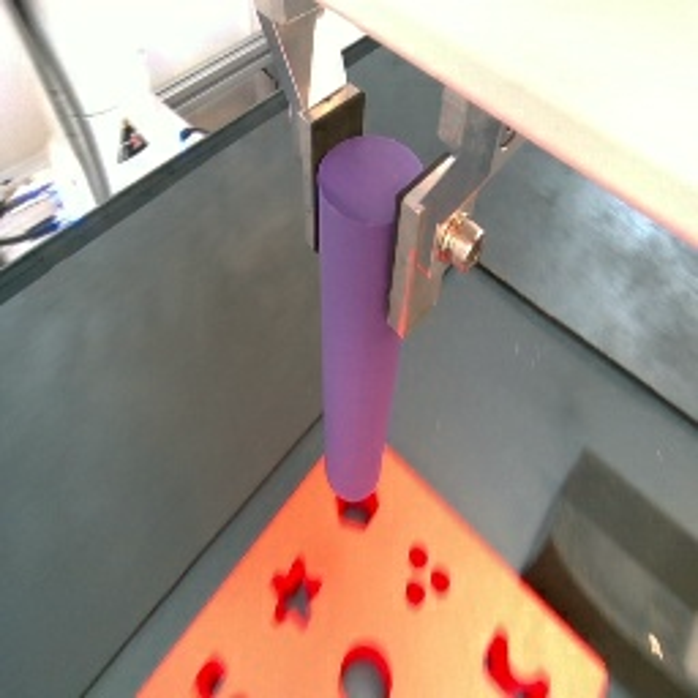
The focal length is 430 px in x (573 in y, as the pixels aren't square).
**Please identify which of the surface at (140, 587) and the surface at (173, 55) is nearest the camera.**
surface at (140, 587)

**Which would the camera see as farther away: the surface at (227, 162) or the surface at (481, 268)?**
surface at (481, 268)

**Please report the distance between the lens and the surface at (456, 644). [cm] Leave out the unit.**
29.4

**Is the separation between the surface at (451, 353) and the camera under 30 cm?**
no

